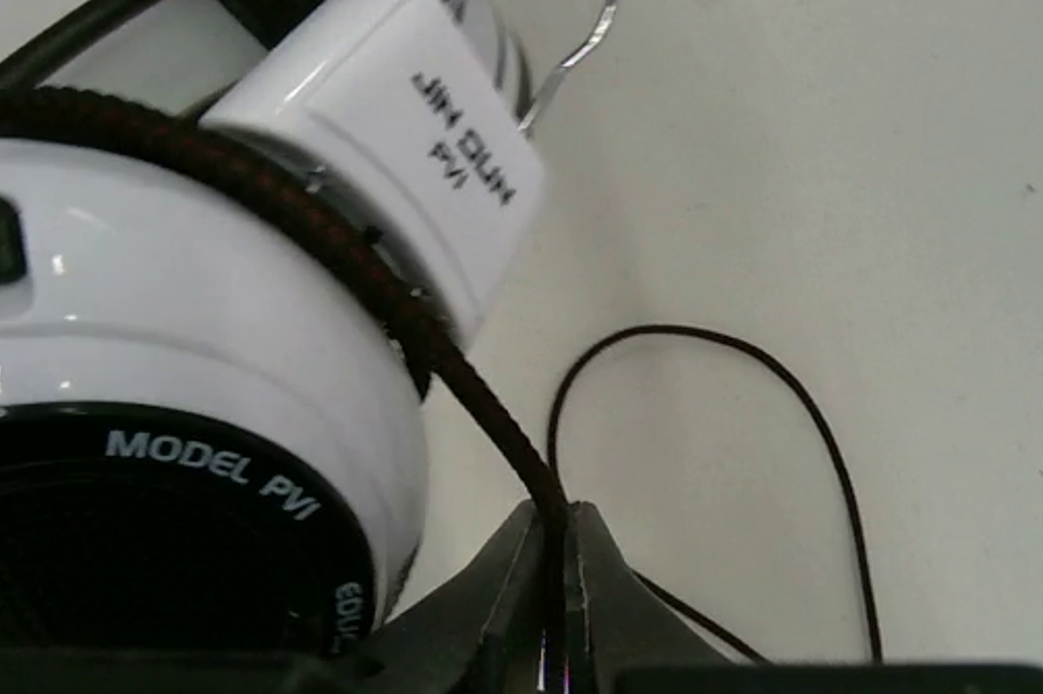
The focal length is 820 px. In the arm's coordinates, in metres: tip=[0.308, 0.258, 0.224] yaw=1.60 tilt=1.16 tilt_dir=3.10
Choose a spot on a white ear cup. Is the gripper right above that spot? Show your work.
White ear cup: pixel (135, 340)
Going straight down, the gripper lands at: (500, 597)
Gap right in the picture ≈ -0.049 m
Gap up in the picture ≈ 0.005 m
Picture right, in the arm's axes = (cos(yaw), sin(yaw)) = (cos(1.60), sin(1.60)) = (-0.029, 1.000)
Picture up, in the arm's axes = (-sin(yaw), cos(yaw)) = (-1.000, -0.029)
Move = gap right * picture right + gap up * picture up = -0.049 * (-0.029, 1.000) + 0.005 * (-1.000, -0.029) = (-0.004, -0.049) m
Goal = tip + move = (0.308, 0.258) + (-0.004, -0.049) = (0.304, 0.209) m
Length of the move = sqrt((-0.004)^2 + (-0.049)^2) = 0.049 m
Lined up (within 0.02 m)? 0.049 >= 0.02, so no
